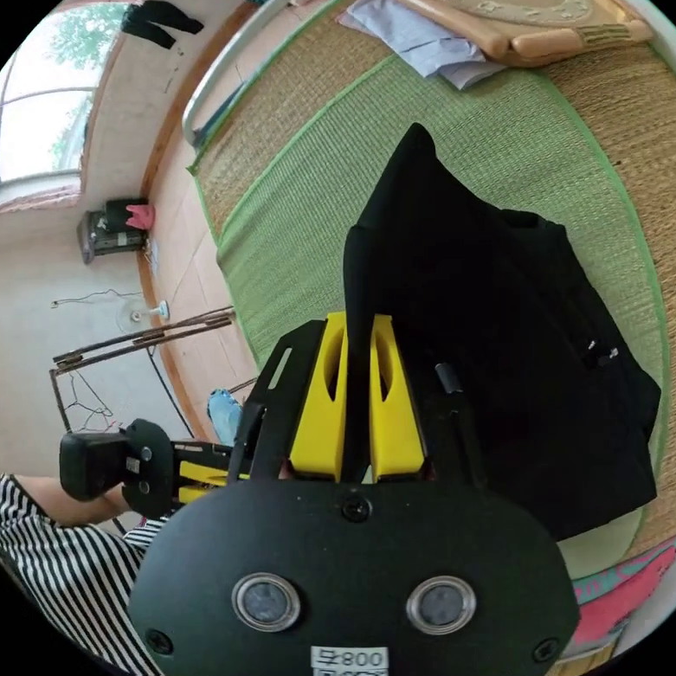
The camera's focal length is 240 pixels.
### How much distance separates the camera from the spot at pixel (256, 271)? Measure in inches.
22.7 inches

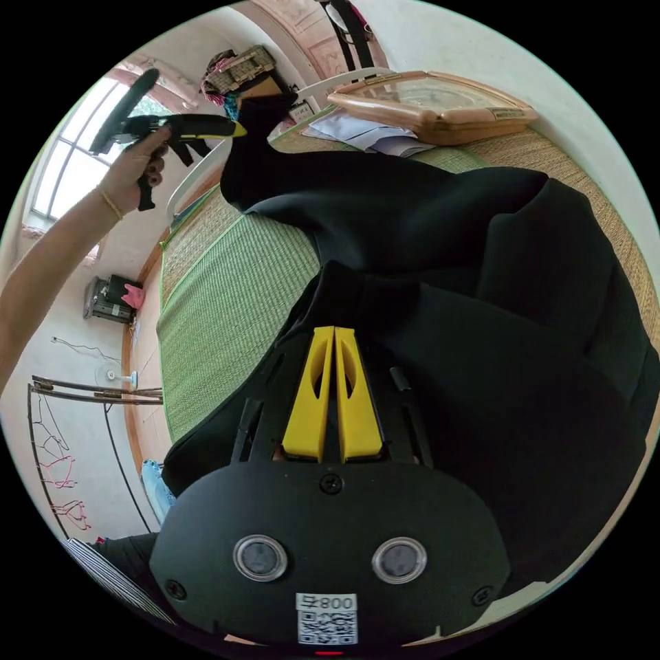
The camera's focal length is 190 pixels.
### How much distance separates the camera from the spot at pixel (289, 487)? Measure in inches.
1.7 inches

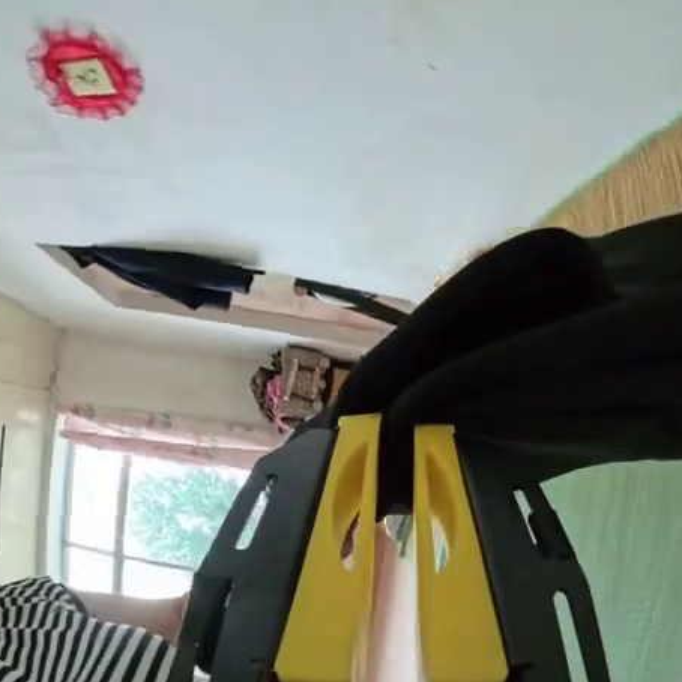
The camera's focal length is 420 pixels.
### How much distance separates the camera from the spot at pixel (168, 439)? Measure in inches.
160.1 inches

